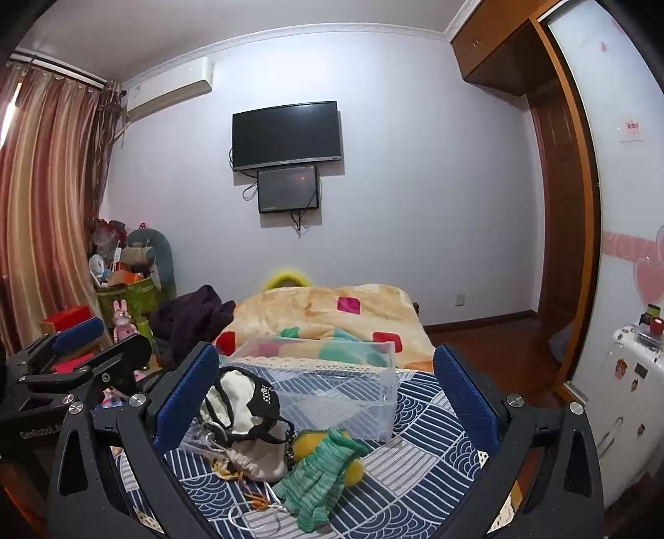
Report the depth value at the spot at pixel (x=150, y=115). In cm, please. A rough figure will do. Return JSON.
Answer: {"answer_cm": 145}
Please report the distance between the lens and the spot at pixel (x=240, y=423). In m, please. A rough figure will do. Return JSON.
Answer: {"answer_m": 0.24}
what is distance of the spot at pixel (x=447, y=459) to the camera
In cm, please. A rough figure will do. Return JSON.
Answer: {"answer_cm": 22}
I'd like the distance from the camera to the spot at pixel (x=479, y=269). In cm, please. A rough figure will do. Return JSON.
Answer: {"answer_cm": 169}
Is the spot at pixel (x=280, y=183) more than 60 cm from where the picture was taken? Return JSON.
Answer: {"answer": true}
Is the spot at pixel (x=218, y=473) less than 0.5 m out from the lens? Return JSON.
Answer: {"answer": true}
